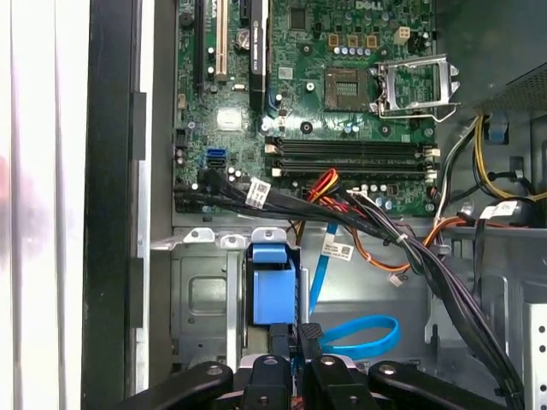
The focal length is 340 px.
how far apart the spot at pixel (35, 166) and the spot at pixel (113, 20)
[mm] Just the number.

228

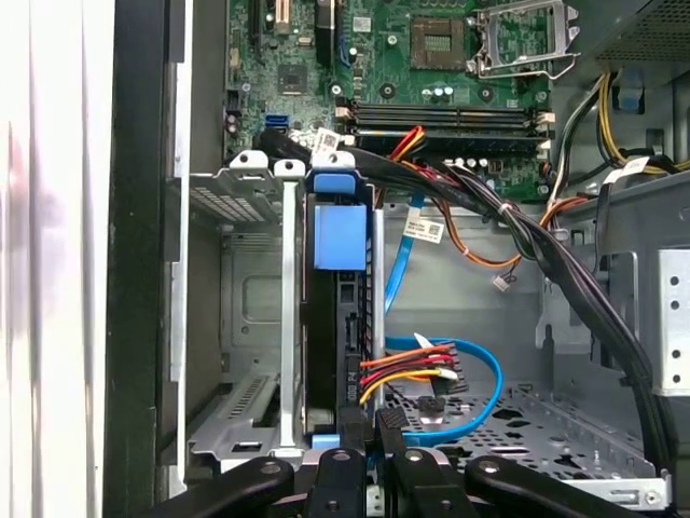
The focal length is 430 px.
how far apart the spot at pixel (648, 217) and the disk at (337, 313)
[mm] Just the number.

177

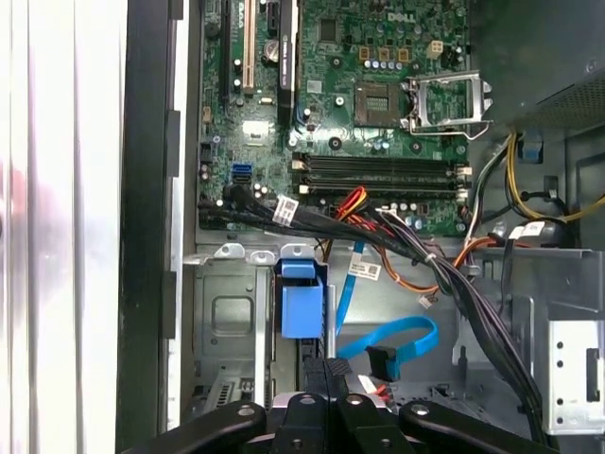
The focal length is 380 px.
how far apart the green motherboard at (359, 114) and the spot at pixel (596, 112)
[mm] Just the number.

183

